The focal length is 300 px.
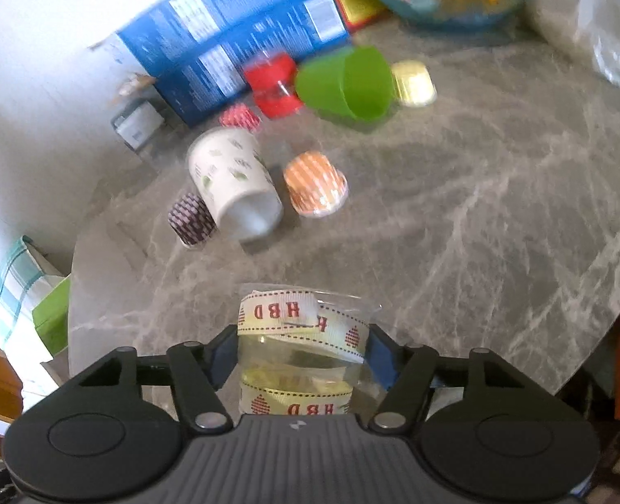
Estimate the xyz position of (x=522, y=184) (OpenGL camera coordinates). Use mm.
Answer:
(157, 51, -182)

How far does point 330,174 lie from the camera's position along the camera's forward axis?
0.739ft

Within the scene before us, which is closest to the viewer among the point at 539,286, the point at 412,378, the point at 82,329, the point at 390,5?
the point at 412,378

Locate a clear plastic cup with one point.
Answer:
(302, 354)

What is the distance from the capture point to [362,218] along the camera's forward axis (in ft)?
0.725

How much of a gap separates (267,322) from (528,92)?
32.6 cm

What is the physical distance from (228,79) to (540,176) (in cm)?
42.3

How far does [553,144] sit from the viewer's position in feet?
0.607

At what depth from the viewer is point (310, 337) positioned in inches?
4.51

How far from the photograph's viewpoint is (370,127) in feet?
0.887

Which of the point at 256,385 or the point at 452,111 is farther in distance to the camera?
the point at 452,111

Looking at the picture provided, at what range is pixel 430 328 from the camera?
163 millimetres

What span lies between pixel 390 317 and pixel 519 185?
0.454ft

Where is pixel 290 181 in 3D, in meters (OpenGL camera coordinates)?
(-0.015, 0.053, -0.228)

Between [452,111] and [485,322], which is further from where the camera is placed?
[452,111]

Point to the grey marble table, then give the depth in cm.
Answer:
(489, 214), 18.3 cm

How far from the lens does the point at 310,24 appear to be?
380 mm

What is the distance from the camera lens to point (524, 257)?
0.522 ft

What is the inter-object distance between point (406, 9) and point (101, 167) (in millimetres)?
680
